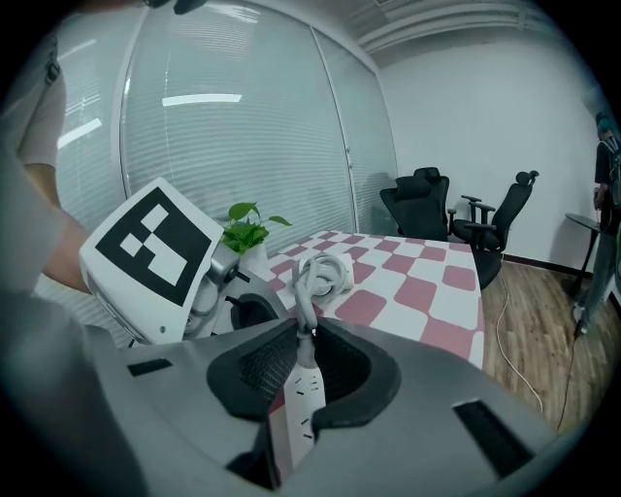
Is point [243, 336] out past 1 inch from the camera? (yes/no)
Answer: yes
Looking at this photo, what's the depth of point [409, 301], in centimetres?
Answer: approx. 21.5 centimetres
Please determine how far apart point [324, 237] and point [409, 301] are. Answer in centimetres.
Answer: approx. 45.2 centimetres
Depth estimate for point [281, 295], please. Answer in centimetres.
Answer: approx. 31.1 centimetres
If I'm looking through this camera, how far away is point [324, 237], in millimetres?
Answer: approx. 632 millimetres
